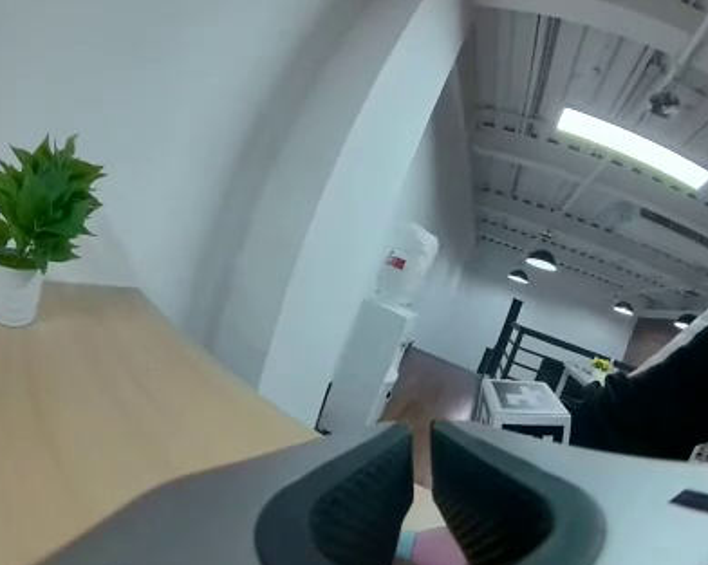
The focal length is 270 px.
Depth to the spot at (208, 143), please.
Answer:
Around 123cm.
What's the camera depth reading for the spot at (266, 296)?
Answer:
Around 143cm.
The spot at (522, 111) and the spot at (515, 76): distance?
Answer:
Around 74cm.
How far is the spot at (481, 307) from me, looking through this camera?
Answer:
Around 638cm.
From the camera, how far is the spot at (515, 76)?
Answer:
Around 286cm.
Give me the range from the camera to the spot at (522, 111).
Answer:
Around 342cm.
